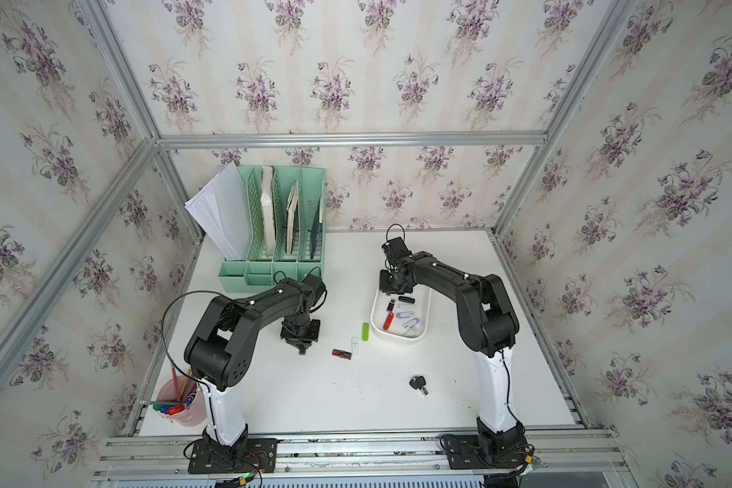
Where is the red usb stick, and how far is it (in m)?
(386, 325), 0.960 m
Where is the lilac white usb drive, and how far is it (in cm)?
(415, 322), 97.1 cm
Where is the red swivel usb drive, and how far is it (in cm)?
(345, 354), 90.5 cm
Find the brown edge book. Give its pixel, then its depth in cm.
(291, 211), 99.9 cm
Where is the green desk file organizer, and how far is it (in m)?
(285, 216), 1.016 m
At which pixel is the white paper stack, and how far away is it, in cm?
(223, 207), 96.2 cm
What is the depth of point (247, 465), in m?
0.73
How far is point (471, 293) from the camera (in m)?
0.58
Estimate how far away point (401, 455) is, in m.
0.76
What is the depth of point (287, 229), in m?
1.06
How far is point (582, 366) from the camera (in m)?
0.88
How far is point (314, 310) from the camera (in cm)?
84.7
